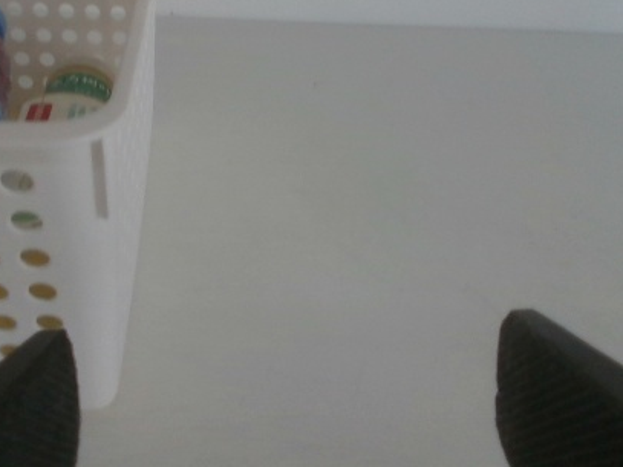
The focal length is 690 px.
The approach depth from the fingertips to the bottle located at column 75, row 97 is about 24.2 cm.
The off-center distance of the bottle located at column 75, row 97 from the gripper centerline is 10.1 cm left.
